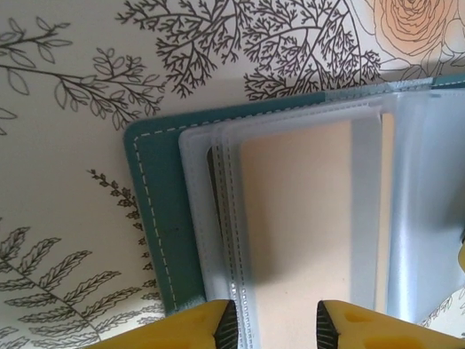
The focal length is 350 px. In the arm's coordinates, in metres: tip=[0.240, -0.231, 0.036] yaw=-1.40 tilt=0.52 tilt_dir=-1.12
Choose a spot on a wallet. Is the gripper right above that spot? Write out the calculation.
Wallet: pixel (280, 205)
Spot straight below the gripper: (260, 296)
Error right in the picture ~ 0.007 m
Error up in the picture ~ 0.027 m
Picture right, in the arm's axes = (cos(yaw), sin(yaw)) = (cos(-1.40), sin(-1.40)) = (0.170, -0.985)
Picture up, in the arm's axes = (-sin(yaw), cos(yaw)) = (0.985, 0.170)
Move = error right * picture right + error up * picture up = 0.007 * (0.170, -0.985) + 0.027 * (0.985, 0.170) = (0.028, -0.002) m
Goal = tip + move = (0.240, -0.231) + (0.028, -0.002) = (0.268, -0.233) m
Distance to move = sqrt(0.028**2 + (-0.002)**2) = 0.028 m
Lined up (within 0.02 m)? 0.028 >= 0.02, so no
